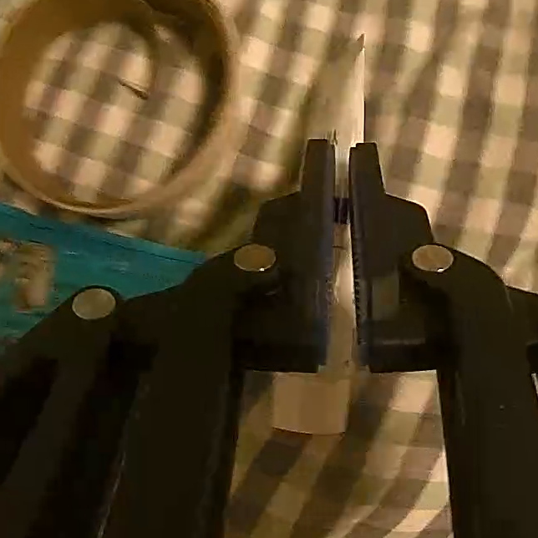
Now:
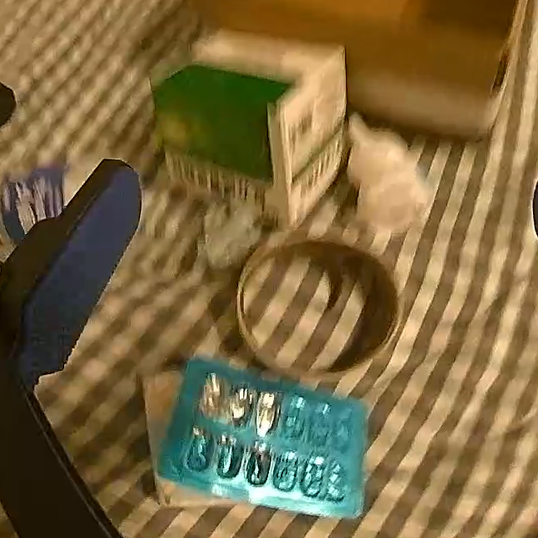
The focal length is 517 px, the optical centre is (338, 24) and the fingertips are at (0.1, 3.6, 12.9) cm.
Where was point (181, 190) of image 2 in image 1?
out of view
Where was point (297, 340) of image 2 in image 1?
[103, 153]
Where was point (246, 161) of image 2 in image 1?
out of view
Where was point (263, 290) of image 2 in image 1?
[54, 78]
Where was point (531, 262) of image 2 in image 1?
out of view
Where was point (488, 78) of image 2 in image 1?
out of view
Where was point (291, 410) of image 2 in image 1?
[66, 269]
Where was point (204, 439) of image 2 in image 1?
out of view
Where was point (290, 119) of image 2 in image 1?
out of view
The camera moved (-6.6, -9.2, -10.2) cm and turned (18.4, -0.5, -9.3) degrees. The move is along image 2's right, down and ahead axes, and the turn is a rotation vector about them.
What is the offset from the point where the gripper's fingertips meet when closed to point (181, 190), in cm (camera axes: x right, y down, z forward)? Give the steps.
Same point in image 1: out of view, so can't triangulate
Depth ≈ 32.9 cm
Right of the camera ≈ -10.7 cm
Down from the camera ≈ 11.3 cm
From the fingertips = (right, down, depth) − fingertips = (-10.7, 11.3, 32.9) − (0.1, 3.6, 12.9) = (-10.8, 7.7, 20.0) cm
Would closing now pinch that exact spot? no
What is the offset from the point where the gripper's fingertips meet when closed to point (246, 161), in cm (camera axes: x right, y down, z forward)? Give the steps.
Same point in image 1: out of view, so can't triangulate
Depth ≈ 27.4 cm
Right of the camera ≈ -5.0 cm
Down from the camera ≈ 7.5 cm
From the fingertips = (right, down, depth) − fingertips = (-5.0, 7.5, 27.4) − (0.1, 3.6, 12.9) = (-5.1, 3.9, 14.5) cm
Would closing now pinch that exact spot? no
